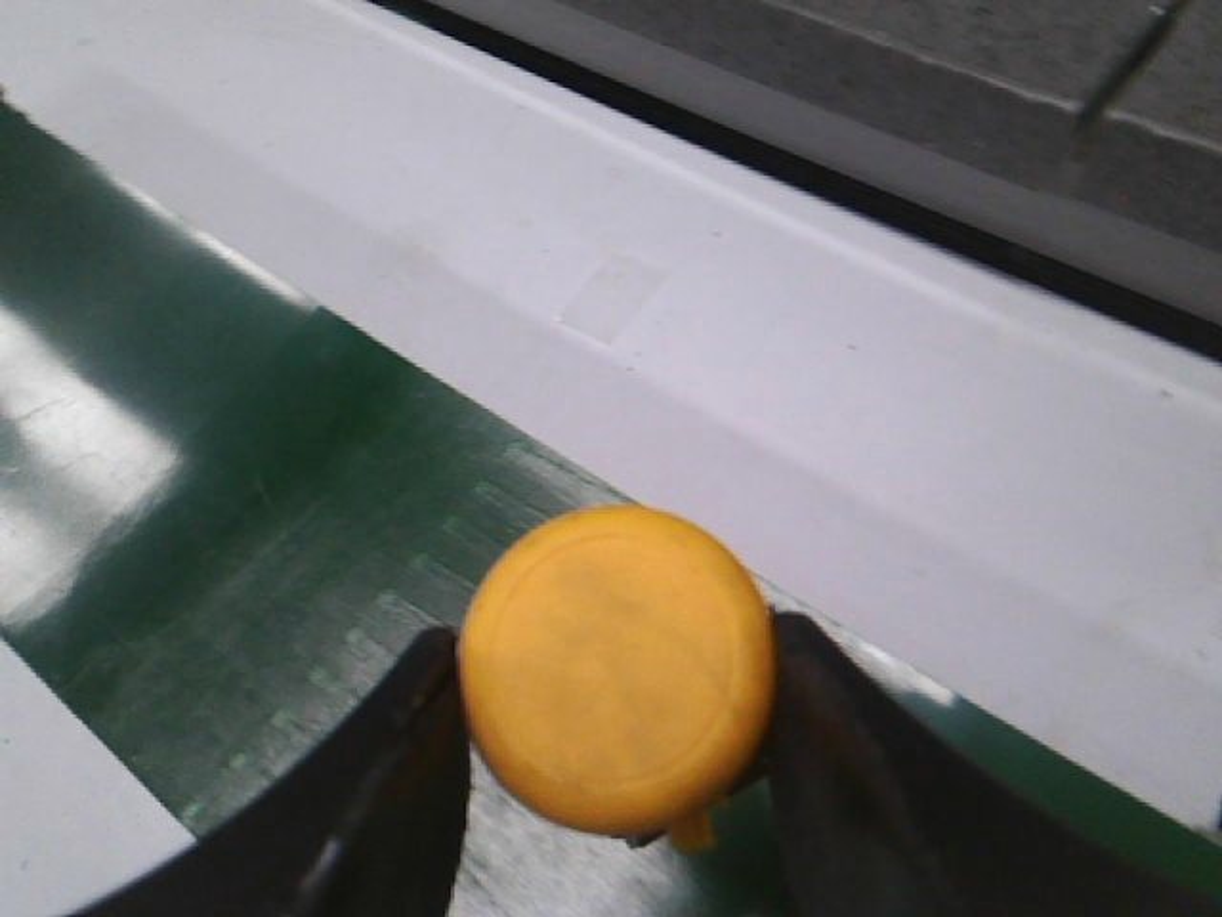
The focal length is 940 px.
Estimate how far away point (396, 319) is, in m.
0.428
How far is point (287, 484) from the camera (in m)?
0.306
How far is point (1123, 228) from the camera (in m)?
0.340
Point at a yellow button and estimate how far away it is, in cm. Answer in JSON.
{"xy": [617, 667], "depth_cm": 10.0}
